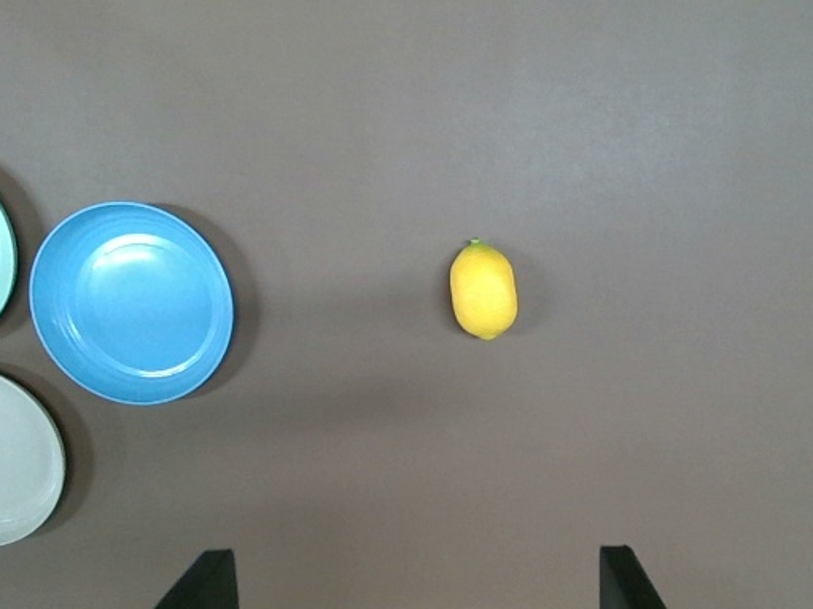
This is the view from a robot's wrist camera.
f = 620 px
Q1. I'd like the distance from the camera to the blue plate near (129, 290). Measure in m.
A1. about 0.605 m

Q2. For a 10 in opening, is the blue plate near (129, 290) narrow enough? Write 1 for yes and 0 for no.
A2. 1

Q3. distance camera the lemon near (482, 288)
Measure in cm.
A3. about 54.4 cm

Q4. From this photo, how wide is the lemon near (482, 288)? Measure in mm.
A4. about 58 mm

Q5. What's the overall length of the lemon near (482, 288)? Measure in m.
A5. about 0.087 m

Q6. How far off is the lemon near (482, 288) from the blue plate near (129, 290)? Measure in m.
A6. about 0.352 m

